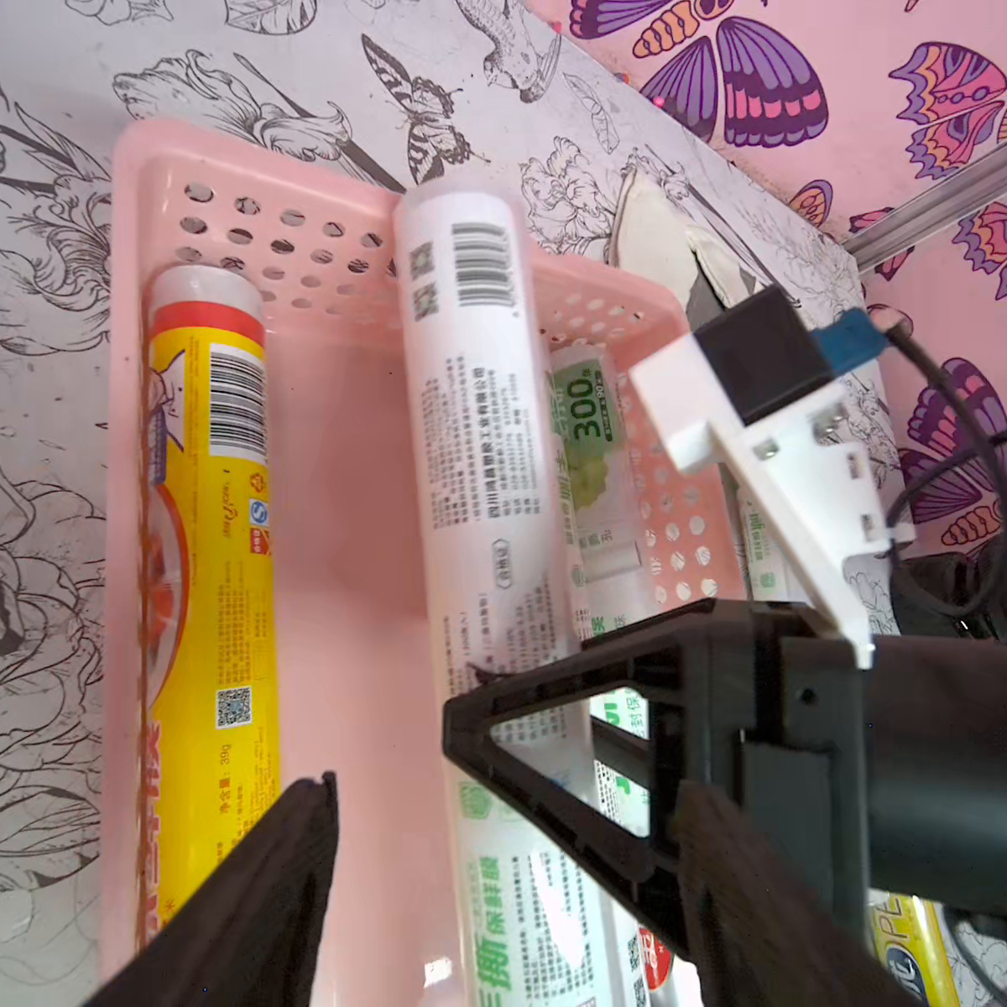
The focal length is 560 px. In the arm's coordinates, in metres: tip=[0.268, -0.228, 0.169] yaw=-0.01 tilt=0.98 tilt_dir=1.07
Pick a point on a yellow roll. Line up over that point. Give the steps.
Yellow roll: at (206, 541)
Spot straight below the gripper: (277, 758)
Offset right in the image: about -0.041 m
Offset up in the image: about 0.066 m
Image right, in the arm's axes = (cos(yaw), sin(yaw)) = (cos(-0.01), sin(-0.01)) = (1.000, -0.010)
Image up, in the arm's axes = (-sin(yaw), cos(yaw)) = (0.010, 1.000)
Move = offset right * image right + offset up * image up = -0.041 * (1.000, -0.010) + 0.066 * (0.010, 1.000) = (-0.040, 0.066) m
New position = tip + move = (0.268, -0.228) + (-0.040, 0.066) = (0.228, -0.162) m
Distance to move = sqrt((-0.040)^2 + 0.066^2) = 0.077 m
Lined up already (within 0.02 m)? 0.077 >= 0.02, so no
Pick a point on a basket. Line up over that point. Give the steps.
Basket: at (123, 347)
Spot straight below the gripper: (277, 758)
Offset right in the image: about -0.072 m
Offset up in the image: about 0.100 m
Image right, in the arm's axes = (cos(yaw), sin(yaw)) = (cos(-0.01), sin(-0.01)) = (1.000, -0.010)
Image up, in the arm's axes = (-sin(yaw), cos(yaw)) = (0.010, 1.000)
Move = offset right * image right + offset up * image up = -0.072 * (1.000, -0.010) + 0.100 * (0.010, 1.000) = (-0.071, 0.101) m
New position = tip + move = (0.268, -0.228) + (-0.071, 0.101) = (0.197, -0.127) m
Distance to move = sqrt((-0.071)^2 + 0.101^2) = 0.123 m
Lined up already (within 0.02 m)? 0.123 >= 0.02, so no
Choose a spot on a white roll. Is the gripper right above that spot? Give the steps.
White roll: at (480, 437)
Spot straight below the gripper: (277, 758)
Offset right in the image: about 0.022 m
Offset up in the image: about 0.091 m
Image right, in the arm's axes = (cos(yaw), sin(yaw)) = (cos(-0.01), sin(-0.01)) = (1.000, -0.010)
Image up, in the arm's axes = (-sin(yaw), cos(yaw)) = (0.010, 1.000)
Move = offset right * image right + offset up * image up = 0.022 * (1.000, -0.010) + 0.091 * (0.010, 1.000) = (0.023, 0.091) m
New position = tip + move = (0.268, -0.228) + (0.023, 0.091) = (0.291, -0.137) m
Distance to move = sqrt(0.023^2 + 0.091^2) = 0.094 m
Lined up (within 0.02 m)? 0.094 >= 0.02, so no
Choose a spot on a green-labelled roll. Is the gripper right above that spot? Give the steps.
Green-labelled roll: at (590, 420)
Spot straight below the gripper: (277, 758)
Offset right in the image: about 0.127 m
Offset up in the image: about 0.152 m
Image right, in the arm's axes = (cos(yaw), sin(yaw)) = (cos(-0.01), sin(-0.01)) = (1.000, -0.010)
Image up, in the arm's axes = (-sin(yaw), cos(yaw)) = (0.010, 1.000)
Move = offset right * image right + offset up * image up = 0.127 * (1.000, -0.010) + 0.152 * (0.010, 1.000) = (0.129, 0.151) m
New position = tip + move = (0.268, -0.228) + (0.129, 0.151) = (0.397, -0.077) m
Distance to move = sqrt(0.129^2 + 0.151^2) = 0.199 m
Lined up (within 0.02 m)? 0.199 >= 0.02, so no
